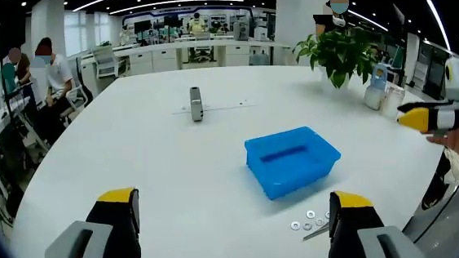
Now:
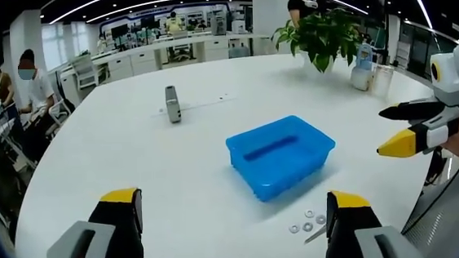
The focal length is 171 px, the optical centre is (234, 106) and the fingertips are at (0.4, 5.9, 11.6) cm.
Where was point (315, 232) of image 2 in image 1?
[314, 231]
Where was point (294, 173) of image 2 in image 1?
[301, 177]
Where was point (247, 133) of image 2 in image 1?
[263, 138]
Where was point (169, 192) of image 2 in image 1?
[185, 186]
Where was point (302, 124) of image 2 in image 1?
[314, 135]
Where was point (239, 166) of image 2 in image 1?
[253, 167]
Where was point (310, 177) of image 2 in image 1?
[315, 183]
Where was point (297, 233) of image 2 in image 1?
[298, 231]
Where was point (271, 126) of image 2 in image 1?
[285, 134]
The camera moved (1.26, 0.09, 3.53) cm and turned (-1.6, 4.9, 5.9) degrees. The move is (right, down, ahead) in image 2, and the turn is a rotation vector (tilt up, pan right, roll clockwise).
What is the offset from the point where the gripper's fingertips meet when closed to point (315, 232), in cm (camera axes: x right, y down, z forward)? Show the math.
Same point in image 1: (314, 231)
Lens distortion: too large to triangulate
Estimated depth ≈ 17.5 cm
Right of the camera ≈ 11.6 cm
Down from the camera ≈ 18.0 cm
From the fingertips = (right, down, depth) − fingertips = (11.6, 18.0, 17.5) − (0.4, 5.9, 11.6) = (11.2, 12.1, 5.9) cm
Is that point where the fingertips would close? no
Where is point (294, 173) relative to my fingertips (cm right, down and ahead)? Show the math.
Same point in image 1: (301, 177)
Lens distortion: too large to triangulate
Estimated depth ≈ 23.5 cm
Right of the camera ≈ 9.1 cm
Down from the camera ≈ 10.2 cm
From the fingertips = (right, down, depth) − fingertips = (9.1, 10.2, 23.5) − (0.4, 5.9, 11.6) = (8.7, 4.3, 11.9) cm
Is that point where the fingertips would close? no
